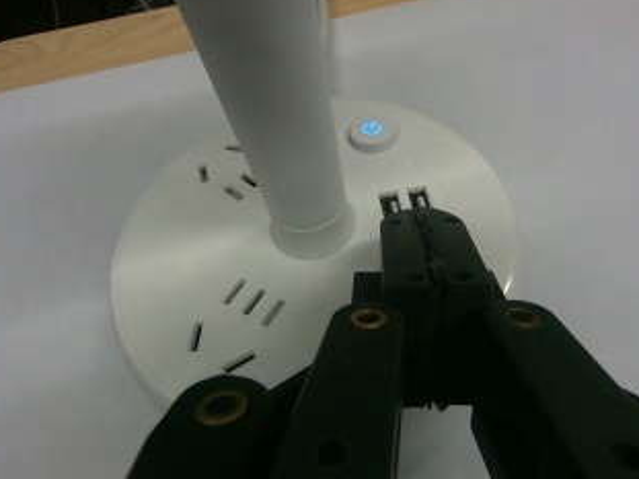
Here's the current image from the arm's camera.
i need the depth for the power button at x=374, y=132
145 millimetres
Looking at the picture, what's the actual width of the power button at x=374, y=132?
15 millimetres
